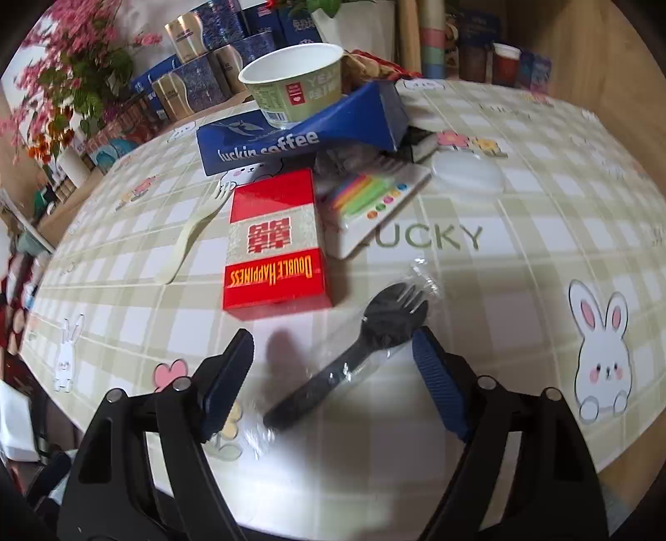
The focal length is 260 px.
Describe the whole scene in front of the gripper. A black two-fingered gripper is over a table with a green and white checked cover decorated with cartoon rabbits. On the table are a wrapped black utensil, a red and silver box, a pale fork, colorful sticky tabs, a blue coffee package and a paper cup. Pink flowers and stacked dark blue and gold boxes are in the background.
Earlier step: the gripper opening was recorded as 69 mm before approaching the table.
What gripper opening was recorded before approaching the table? The recorded gripper opening was 69 mm.
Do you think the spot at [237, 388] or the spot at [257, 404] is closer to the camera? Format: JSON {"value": "spot at [237, 388]"}
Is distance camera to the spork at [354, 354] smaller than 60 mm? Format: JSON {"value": false}
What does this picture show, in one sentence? It shows a gripper reaching toward a wrapped black utensil on a checked, rabbit-patterned table that also holds a red and silver box, a cup and other small items.
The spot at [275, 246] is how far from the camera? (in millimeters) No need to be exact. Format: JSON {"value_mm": 136}
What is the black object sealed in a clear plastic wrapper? It is a plastic spork.
